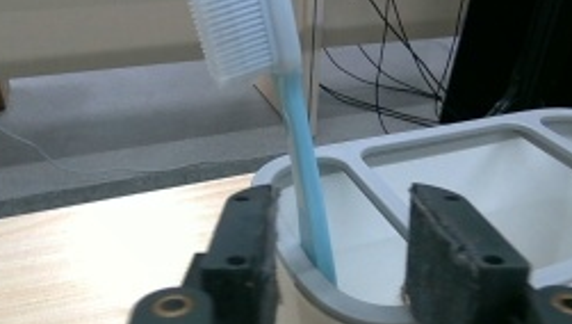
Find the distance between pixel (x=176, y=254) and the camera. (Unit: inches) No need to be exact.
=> 11 inches
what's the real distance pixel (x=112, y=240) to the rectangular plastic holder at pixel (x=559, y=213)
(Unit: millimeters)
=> 239 millimeters
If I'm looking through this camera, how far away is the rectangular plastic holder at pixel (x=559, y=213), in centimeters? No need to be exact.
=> 17 centimeters
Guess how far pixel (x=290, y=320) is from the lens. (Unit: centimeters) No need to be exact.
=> 10 centimeters
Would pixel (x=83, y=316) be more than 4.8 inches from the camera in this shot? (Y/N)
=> Y
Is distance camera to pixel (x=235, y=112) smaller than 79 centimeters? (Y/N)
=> N
